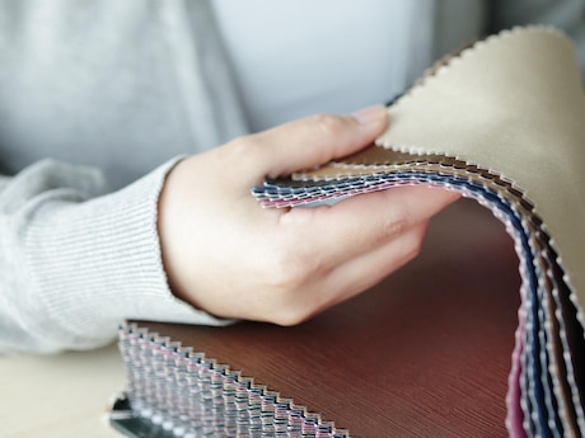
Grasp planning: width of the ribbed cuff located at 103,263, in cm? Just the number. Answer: 6.3
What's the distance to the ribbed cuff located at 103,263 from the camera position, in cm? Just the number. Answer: 62.0
